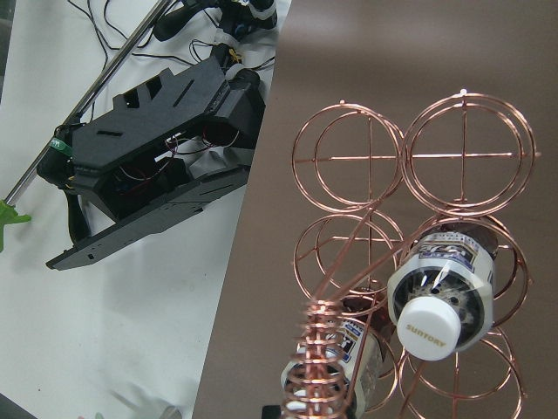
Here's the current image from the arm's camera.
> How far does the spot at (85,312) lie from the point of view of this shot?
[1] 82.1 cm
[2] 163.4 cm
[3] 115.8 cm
[1] 82.1 cm
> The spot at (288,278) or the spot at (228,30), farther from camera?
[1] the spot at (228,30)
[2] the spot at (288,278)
[1] the spot at (228,30)
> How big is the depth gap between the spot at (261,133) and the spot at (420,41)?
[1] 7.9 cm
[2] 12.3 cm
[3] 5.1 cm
[1] 7.9 cm
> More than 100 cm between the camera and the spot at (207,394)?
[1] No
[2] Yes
[1] No
